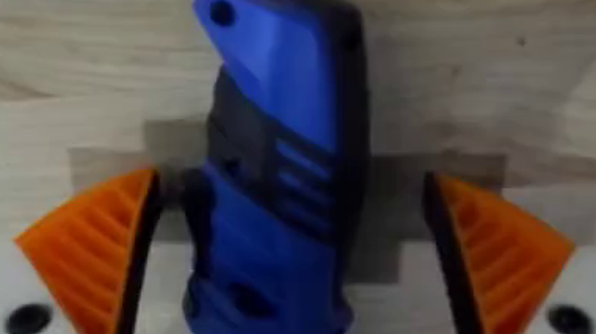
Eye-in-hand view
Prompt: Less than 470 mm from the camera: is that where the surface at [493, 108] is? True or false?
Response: True.

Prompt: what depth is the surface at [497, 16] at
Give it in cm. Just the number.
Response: 18.5

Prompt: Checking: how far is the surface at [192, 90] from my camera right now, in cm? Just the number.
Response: 19.2

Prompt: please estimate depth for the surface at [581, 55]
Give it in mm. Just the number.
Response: 190

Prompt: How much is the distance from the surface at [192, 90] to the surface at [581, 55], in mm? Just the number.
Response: 129

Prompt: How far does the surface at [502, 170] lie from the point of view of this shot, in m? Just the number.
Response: 0.205

